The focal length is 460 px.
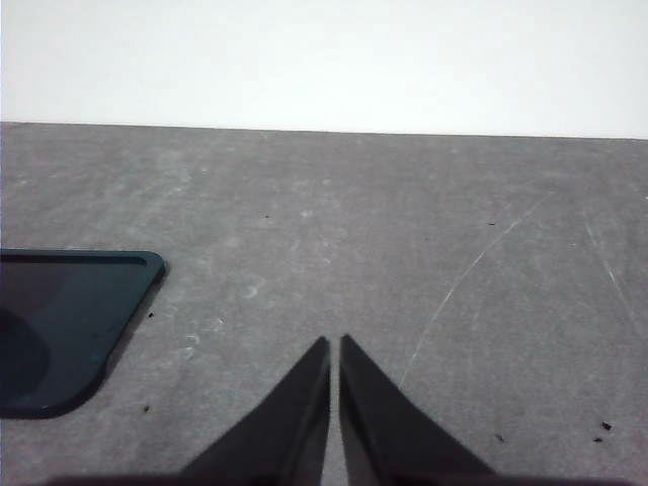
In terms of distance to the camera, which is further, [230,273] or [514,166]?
[514,166]

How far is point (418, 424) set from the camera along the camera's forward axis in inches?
3.11

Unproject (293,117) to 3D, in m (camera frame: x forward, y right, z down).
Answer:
(0.675, -0.058, -0.183)

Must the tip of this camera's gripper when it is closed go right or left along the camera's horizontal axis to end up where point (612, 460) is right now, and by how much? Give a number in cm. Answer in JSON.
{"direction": "right", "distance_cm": 14.3}

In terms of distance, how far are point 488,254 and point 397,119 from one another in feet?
1.087

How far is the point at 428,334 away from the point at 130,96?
1.895 feet

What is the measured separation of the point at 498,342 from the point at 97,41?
645 millimetres

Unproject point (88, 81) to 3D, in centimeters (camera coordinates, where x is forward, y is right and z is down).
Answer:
(66.1, -35.1, -23.1)

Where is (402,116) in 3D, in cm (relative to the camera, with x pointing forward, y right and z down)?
(66.8, 10.3, -18.2)

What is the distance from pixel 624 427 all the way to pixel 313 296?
20.8cm

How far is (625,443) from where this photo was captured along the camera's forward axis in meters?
0.242

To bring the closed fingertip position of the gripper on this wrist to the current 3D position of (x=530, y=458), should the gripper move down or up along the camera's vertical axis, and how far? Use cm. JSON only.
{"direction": "down", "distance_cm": 8.1}

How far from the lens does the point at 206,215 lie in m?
0.454

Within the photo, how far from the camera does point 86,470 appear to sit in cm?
22.6

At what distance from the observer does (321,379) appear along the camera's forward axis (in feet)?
0.322

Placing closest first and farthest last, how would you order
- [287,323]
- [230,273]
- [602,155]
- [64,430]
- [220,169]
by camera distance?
[64,430] < [287,323] < [230,273] < [220,169] < [602,155]

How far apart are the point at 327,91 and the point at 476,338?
45.6cm

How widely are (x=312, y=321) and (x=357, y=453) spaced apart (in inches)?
9.05

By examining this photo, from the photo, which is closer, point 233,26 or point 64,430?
point 64,430

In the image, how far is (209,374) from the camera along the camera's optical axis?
280 mm

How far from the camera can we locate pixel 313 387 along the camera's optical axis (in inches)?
3.64

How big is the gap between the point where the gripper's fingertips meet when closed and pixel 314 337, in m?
0.189

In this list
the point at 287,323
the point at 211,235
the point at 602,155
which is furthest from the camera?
the point at 602,155

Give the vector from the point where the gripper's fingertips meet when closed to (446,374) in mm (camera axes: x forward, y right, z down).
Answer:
(159, 69, 52)

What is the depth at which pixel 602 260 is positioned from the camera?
0.395m

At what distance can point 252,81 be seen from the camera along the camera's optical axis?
65.2cm

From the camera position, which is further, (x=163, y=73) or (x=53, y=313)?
(x=163, y=73)
